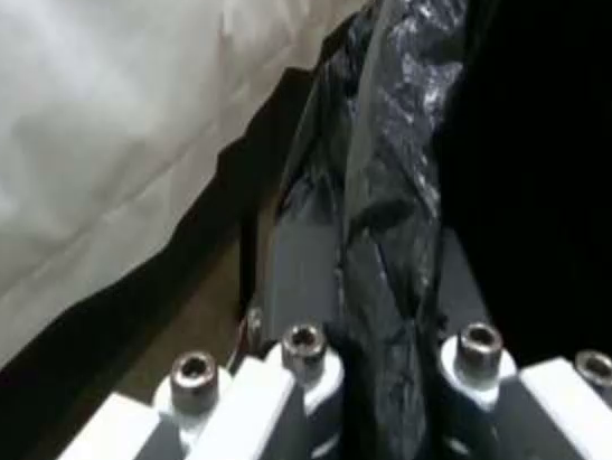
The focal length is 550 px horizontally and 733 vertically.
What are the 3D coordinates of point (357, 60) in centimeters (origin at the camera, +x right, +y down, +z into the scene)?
(1.3, -3.3, 14.2)

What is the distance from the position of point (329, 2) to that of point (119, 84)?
32.1cm

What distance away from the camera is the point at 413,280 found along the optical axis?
0.096 metres

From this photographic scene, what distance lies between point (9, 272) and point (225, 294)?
57.5 cm

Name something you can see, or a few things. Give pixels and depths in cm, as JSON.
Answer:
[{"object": "black bag", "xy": [395, 185], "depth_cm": 10.2}]

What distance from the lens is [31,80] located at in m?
0.261

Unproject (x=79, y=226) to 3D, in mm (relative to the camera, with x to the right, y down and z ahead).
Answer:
(-130, -2, 315)

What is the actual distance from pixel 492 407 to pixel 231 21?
0.349 metres

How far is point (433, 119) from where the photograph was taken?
0.108 metres

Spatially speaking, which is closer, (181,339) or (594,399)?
(594,399)

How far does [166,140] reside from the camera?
0.351m

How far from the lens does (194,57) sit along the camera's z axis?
360mm

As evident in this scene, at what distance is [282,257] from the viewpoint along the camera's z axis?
11.1 centimetres

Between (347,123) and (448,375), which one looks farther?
(347,123)

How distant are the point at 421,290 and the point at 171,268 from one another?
449mm

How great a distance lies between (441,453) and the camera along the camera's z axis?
0.094 metres

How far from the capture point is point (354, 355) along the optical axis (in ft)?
0.313

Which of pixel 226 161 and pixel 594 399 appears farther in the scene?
pixel 226 161
